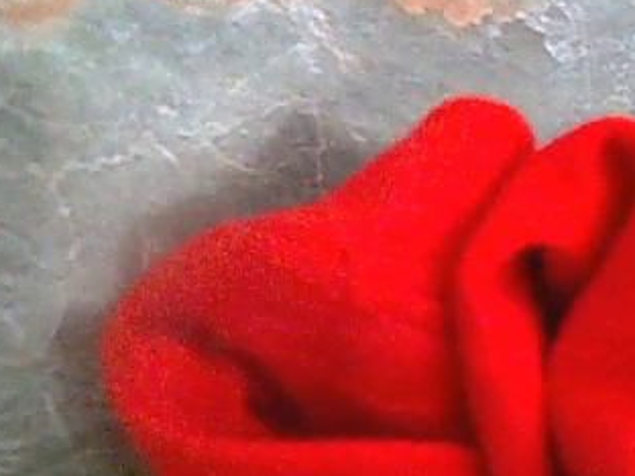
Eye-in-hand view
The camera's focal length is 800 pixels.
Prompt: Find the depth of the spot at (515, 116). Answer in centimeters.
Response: 9cm

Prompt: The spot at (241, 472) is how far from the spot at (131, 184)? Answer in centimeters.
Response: 3cm

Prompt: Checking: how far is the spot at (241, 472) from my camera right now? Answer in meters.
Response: 0.07m

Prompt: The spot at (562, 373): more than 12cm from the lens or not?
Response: No

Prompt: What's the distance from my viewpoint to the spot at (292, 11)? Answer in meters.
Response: 0.08m

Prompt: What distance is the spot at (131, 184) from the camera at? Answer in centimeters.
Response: 8cm

